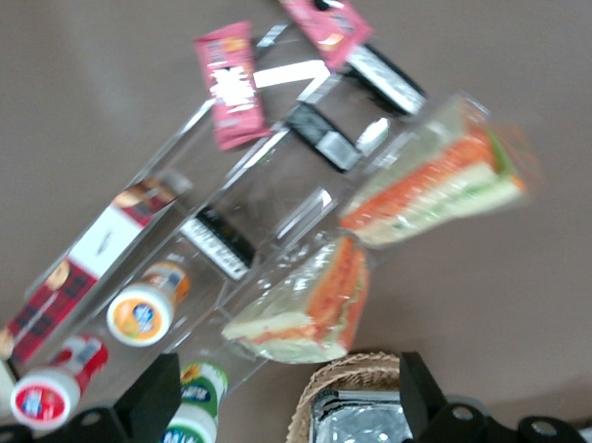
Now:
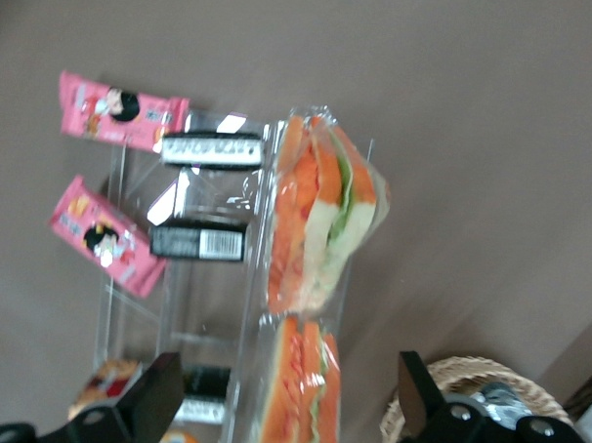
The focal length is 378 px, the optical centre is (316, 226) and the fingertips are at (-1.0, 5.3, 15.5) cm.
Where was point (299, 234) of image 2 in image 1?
[435, 178]
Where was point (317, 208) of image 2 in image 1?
[480, 166]
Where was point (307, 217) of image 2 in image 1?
[463, 167]
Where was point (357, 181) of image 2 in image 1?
[511, 169]
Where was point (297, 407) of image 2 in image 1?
[335, 298]
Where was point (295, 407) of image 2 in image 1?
[334, 297]
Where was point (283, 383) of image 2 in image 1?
[332, 276]
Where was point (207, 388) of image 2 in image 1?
[241, 249]
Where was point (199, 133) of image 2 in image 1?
[387, 60]
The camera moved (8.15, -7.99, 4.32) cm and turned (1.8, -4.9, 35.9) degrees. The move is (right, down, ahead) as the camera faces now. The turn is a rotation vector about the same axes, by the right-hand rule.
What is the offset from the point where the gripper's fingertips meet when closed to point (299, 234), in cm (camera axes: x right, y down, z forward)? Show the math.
Same point in image 1: (435, 178)
Lens distortion: small
Corrected for the turn = (435, 178) rotated by (-1.8, 4.9, -35.9) degrees = (420, 117)
Shift in x = 420 - 299 = 121 px
Pixels from centre = 420 - 316 = 104 px
Depth = (focal length · move right - pixels from centre · move ahead) / shift = (378 · 8.15 - 104 · 4.32) / 121 = (3080.7 - 449.28) / 121 = 2631.42 / 121 = 21.7 cm
Right of the camera = (x - centre x) · depth / focal length = (299 - 316) · 21.7 / 378 = -1.0 cm
Down from the camera = (y - centre y) · depth / focal length = (234 - 226) · 21.7 / 378 = 0.5 cm
Offset = (right, down, depth) - fingertips = (-1.0, 0.5, 21.7) - (-1.0, 5.3, 15.5) = (0.0, -4.8, 6.2) cm
Would the fingertips close on that exact spot? no
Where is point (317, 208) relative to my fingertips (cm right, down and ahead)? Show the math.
Same point in image 1: (480, 166)
Lens distortion: small
Corrected for the turn = (480, 166) rotated by (-1.8, 4.9, -35.9) degrees = (451, 79)
Shift in x = 451 - 317 = 134 px
Pixels from centre = 451 - 316 = 135 px
Depth = (focal length · move right - pixels from centre · move ahead) / shift = (378 · 8.15 - 135 · 4.32) / 134 = (3080.7 - 583.2) / 134 = 2497.5 / 134 = 18.6 cm
Right of the camera = (x - centre x) · depth / focal length = (317 - 316) · 18.6 / 378 = 0.0 cm
Down from the camera = (y - centre y) · depth / focal length = (208 - 226) · 18.6 / 378 = -0.9 cm
Offset = (right, down, depth) - fingertips = (0.0, -0.9, 18.6) - (-1.0, 5.3, 15.5) = (1.0, -6.2, 3.1) cm
Would the fingertips close on that exact spot? no
